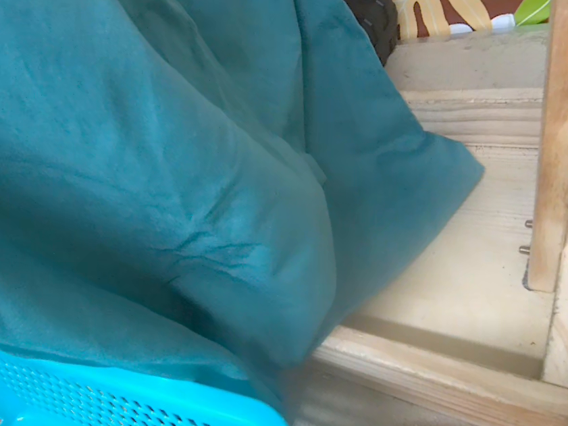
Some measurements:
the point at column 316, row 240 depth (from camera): 22.9 centimetres
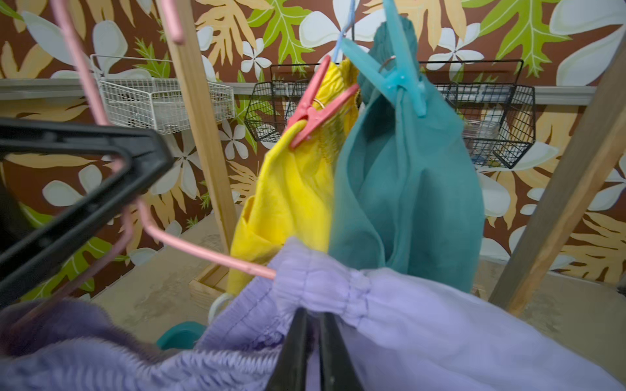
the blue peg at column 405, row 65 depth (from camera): 10.8 centimetres
